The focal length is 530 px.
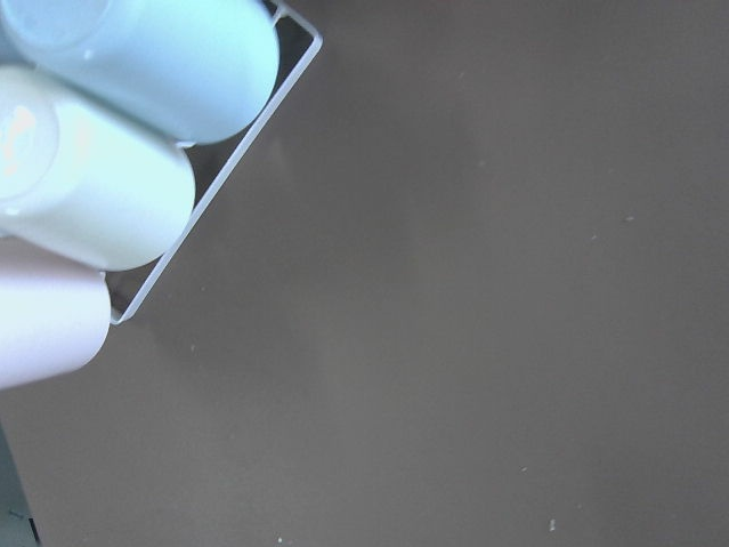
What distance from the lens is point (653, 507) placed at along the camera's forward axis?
12.97 inches

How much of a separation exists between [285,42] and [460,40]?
0.097 m

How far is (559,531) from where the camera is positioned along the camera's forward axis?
340 mm

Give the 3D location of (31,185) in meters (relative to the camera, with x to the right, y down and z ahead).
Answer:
(-0.104, -0.027, 0.164)

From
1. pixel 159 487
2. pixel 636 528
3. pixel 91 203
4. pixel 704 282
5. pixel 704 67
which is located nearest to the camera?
pixel 91 203

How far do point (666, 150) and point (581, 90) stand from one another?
5.7 centimetres

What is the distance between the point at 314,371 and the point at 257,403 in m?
0.046

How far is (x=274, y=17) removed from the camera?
0.293 metres

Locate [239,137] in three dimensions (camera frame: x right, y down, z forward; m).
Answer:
(-0.074, -0.080, 0.313)

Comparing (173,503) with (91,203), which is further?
(173,503)

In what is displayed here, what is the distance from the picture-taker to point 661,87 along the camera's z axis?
280 millimetres

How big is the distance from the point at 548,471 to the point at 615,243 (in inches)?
5.80

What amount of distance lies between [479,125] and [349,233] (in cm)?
9.6

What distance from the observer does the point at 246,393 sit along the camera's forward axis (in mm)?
346

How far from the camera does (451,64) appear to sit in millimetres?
291

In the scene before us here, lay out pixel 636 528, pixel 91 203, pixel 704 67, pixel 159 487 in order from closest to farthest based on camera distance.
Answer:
1. pixel 91 203
2. pixel 704 67
3. pixel 636 528
4. pixel 159 487

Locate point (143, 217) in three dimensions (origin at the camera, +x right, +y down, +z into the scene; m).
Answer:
(-0.081, -0.021, 0.195)

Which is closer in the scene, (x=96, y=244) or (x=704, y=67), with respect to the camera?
(x=96, y=244)

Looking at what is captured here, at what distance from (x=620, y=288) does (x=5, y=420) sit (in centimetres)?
42.0

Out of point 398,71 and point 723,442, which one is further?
point 723,442

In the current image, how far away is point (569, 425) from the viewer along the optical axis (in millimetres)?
325

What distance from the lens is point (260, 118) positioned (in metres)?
0.309

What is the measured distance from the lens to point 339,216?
315 millimetres
